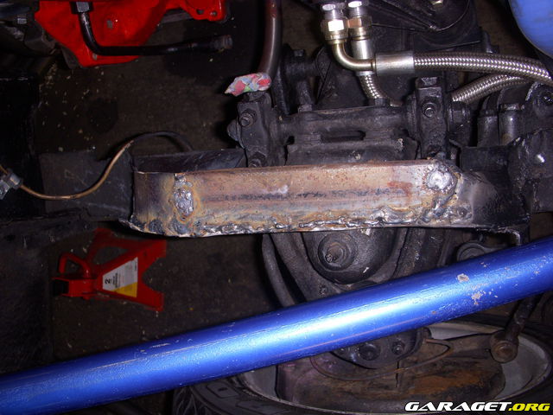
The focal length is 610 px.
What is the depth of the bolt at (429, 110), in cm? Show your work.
Edges: (429, 100), (429, 118)
Real span ~ 2.3 cm
Apparent span = 118 - 100 = 18 px
Distance = focal length * real span / apparent span = 610 * 2.3 / 18 = 77.9 cm
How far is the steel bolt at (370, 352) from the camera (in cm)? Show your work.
Edges: (357, 351), (380, 351)
Real span ~ 3.0 cm
Apparent span = 380 - 357 = 23 px
Distance = focal length * real span / apparent span = 610 * 3.0 / 23 = 79.6 cm
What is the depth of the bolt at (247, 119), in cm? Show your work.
Edges: (238, 119), (255, 119)
Real span ~ 2.3 cm
Apparent span = 255 - 238 = 17 px
Distance = focal length * real span / apparent span = 610 * 2.3 / 17 = 82.5 cm
